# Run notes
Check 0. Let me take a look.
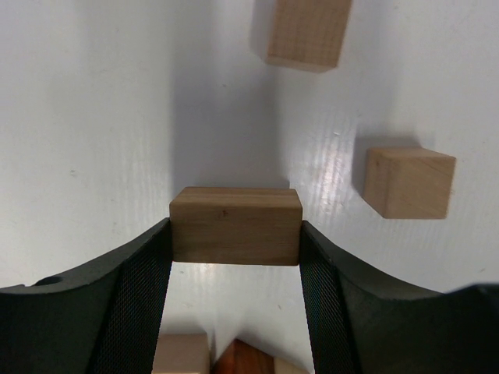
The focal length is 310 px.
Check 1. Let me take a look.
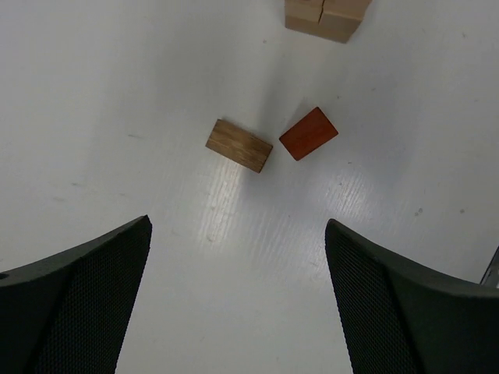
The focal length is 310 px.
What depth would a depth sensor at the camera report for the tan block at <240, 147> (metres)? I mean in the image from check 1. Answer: 0.293 m
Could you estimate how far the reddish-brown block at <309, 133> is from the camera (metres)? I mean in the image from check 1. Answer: 0.273 m
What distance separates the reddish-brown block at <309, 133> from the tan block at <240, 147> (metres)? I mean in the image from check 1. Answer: 0.066 m
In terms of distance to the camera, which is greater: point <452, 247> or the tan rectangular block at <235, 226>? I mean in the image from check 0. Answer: point <452, 247>
